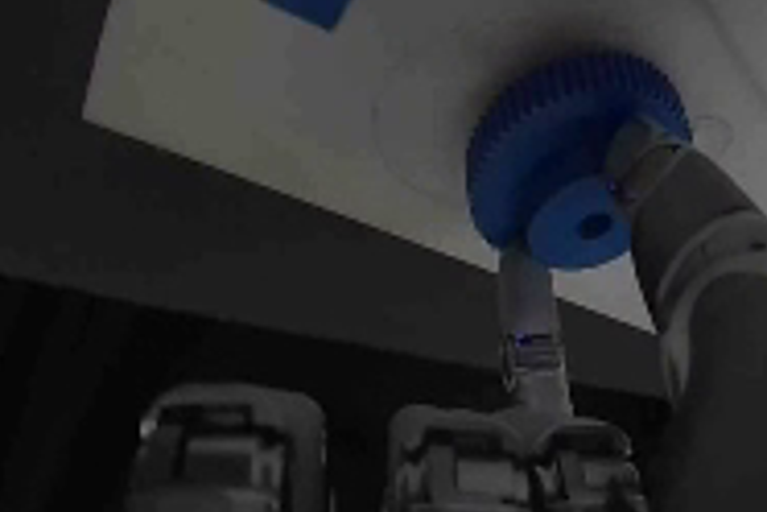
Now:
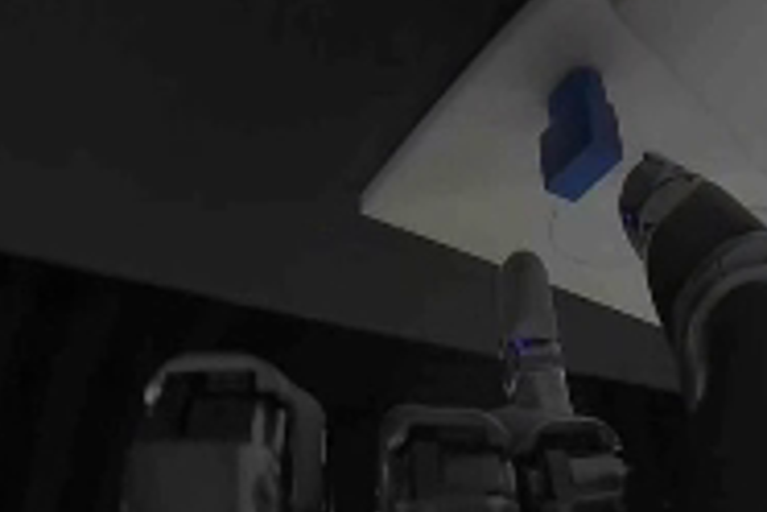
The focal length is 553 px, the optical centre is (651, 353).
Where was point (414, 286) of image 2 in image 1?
[216, 244]
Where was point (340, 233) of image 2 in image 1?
[87, 161]
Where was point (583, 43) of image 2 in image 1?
out of view
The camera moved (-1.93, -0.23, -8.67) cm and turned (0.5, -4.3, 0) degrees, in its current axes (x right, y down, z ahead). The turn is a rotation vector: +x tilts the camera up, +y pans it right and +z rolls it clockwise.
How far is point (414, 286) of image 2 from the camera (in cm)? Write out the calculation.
In image 1: (216, 244)
Lens distortion: too large to triangulate
Depth ≈ 24.1 cm
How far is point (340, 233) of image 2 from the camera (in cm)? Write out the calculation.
In image 1: (87, 161)
Lens distortion: too large to triangulate
Depth ≈ 19.5 cm
